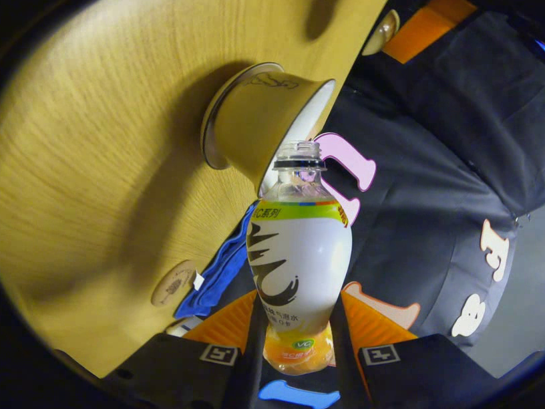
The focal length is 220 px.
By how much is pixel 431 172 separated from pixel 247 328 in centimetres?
81.9

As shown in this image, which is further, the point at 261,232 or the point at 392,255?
the point at 392,255

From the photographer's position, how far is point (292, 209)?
3.74 inches

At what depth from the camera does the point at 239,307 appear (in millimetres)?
113

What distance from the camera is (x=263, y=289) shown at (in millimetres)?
101

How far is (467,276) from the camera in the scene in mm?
461

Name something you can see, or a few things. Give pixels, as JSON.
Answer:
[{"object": "tilted water bottle", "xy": [298, 259]}]

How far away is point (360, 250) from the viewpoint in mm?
491

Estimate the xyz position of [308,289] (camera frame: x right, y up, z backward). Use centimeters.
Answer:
(1.6, -4.5, -9.3)

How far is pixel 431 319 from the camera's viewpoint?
400 millimetres

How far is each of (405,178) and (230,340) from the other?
0.74m

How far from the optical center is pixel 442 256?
0.48 meters

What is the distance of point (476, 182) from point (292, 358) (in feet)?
3.20

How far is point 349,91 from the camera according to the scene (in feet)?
2.27

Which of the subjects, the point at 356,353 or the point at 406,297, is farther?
the point at 406,297

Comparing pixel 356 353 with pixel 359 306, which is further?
pixel 359 306

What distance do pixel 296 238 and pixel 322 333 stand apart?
2.97 inches

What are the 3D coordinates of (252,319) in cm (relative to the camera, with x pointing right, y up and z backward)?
(-1.3, -6.9, -10.0)
